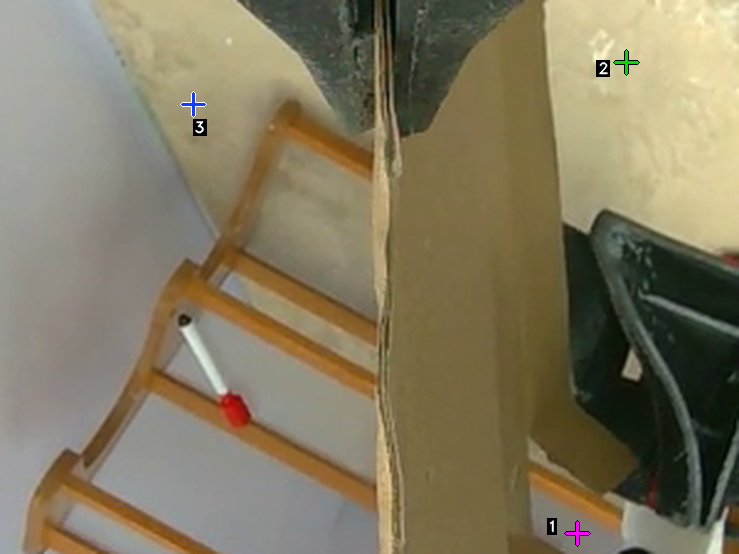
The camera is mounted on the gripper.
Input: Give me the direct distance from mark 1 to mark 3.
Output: Around 0.421 m, point to point.
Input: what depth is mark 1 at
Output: 0.685 m.
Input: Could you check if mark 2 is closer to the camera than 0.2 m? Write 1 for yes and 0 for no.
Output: 0
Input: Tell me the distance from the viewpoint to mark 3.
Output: Somewhere near 0.735 m.
